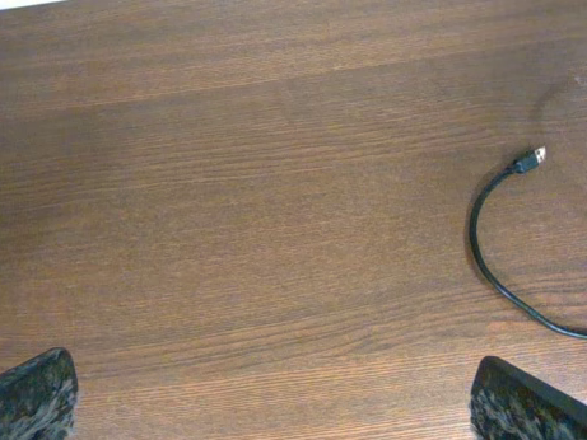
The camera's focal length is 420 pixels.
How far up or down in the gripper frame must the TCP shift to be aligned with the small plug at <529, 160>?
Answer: 3.6 cm down
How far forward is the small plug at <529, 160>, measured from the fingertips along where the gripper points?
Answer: Approximately 29.3 cm
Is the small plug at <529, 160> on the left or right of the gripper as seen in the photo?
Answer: Right
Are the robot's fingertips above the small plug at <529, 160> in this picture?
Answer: No
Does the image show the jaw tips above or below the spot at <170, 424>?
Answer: Above
